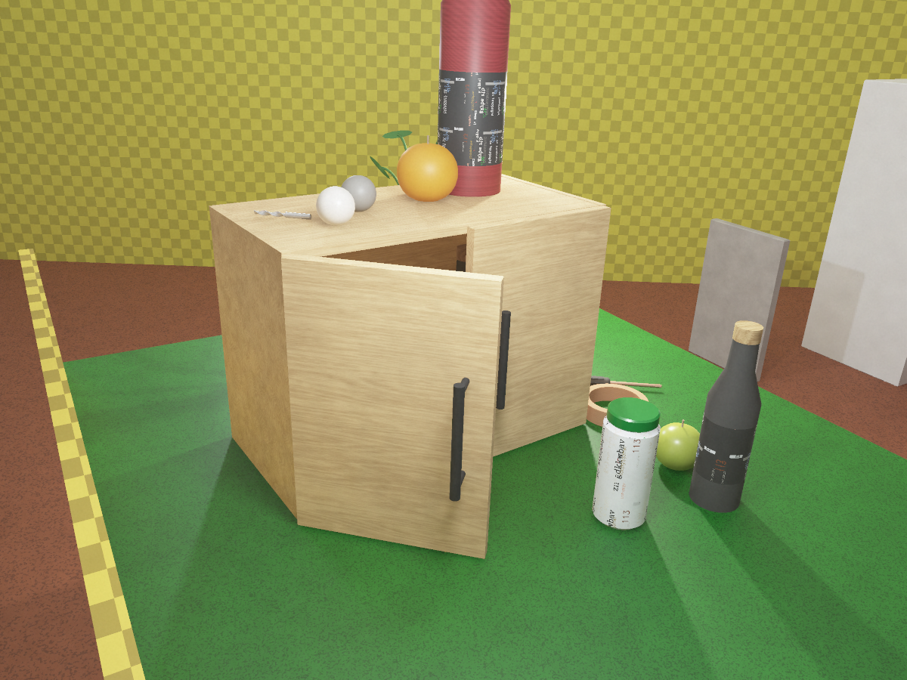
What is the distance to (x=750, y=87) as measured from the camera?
356.5 cm

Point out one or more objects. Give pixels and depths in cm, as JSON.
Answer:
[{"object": "jar", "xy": [626, 462], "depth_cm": 82.3}]

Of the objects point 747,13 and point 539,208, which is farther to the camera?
point 747,13

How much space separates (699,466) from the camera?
35.46 inches

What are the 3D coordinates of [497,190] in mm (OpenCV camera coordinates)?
(59, -202, 1008)

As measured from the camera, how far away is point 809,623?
0.739 meters

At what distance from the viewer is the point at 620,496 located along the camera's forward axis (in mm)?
841

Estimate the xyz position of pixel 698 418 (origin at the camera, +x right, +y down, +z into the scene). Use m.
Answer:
(0.363, 0.116, 1.115)

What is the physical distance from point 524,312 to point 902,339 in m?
2.497

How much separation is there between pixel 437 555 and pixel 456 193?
463 mm

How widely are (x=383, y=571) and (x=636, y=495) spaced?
0.291 meters

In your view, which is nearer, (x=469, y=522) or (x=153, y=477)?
(x=469, y=522)

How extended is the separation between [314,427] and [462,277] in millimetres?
240

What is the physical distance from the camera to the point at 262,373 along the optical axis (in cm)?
85.9

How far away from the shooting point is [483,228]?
850mm

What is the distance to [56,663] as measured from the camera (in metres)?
1.560

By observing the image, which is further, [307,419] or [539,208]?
[539,208]

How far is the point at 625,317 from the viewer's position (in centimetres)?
347.5
